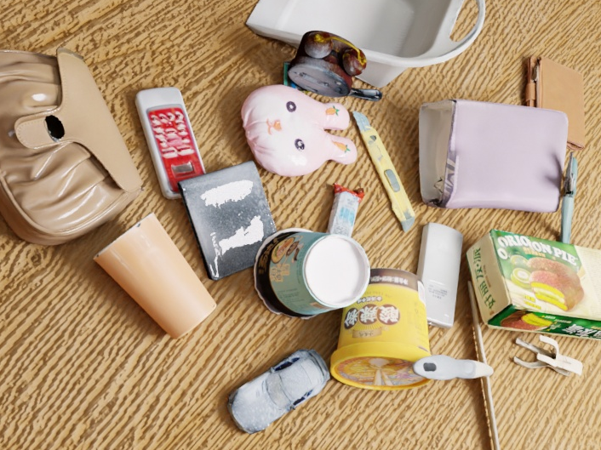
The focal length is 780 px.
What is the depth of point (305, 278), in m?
0.821
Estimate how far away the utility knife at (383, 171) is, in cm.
103.7
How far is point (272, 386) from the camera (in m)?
0.853
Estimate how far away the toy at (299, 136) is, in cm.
97.8
